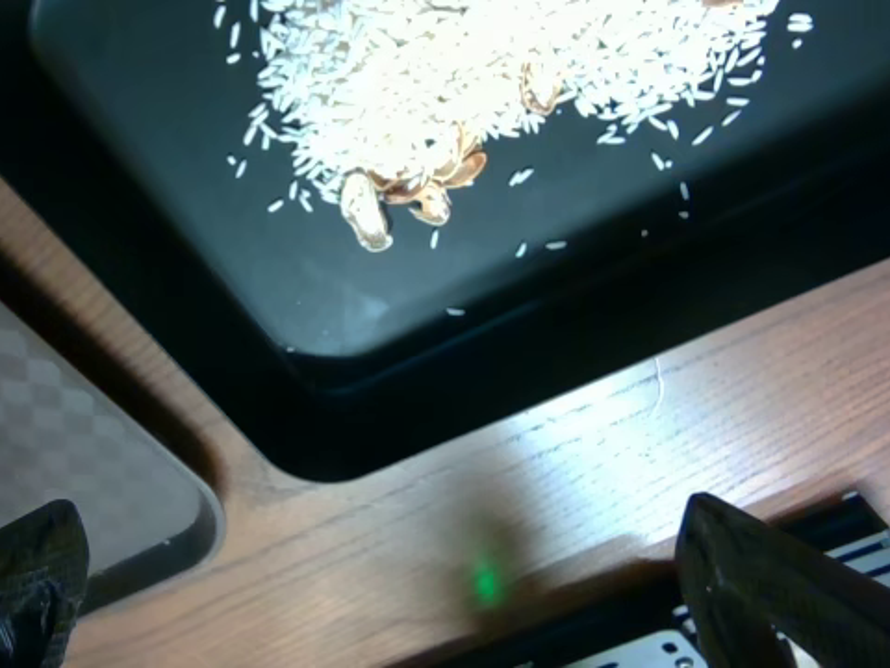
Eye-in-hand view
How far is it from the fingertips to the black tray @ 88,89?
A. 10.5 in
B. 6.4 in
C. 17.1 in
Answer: B.
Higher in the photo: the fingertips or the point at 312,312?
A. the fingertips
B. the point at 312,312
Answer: B.
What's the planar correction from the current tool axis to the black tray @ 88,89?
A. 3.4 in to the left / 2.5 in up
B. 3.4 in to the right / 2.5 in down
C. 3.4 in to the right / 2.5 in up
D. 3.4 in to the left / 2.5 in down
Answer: A.
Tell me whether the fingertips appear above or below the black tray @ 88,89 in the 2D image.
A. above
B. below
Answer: B.
